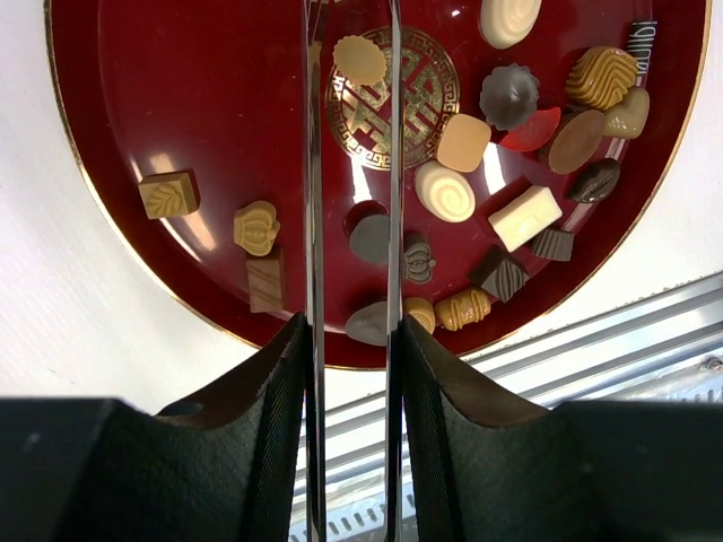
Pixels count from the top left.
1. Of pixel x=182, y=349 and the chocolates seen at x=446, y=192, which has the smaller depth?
The chocolates seen at x=446, y=192 sits closer.
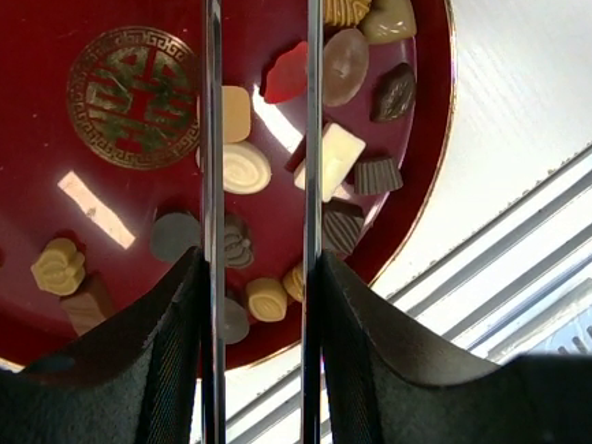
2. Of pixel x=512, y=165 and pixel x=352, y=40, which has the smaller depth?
Pixel x=352, y=40 sits closer.
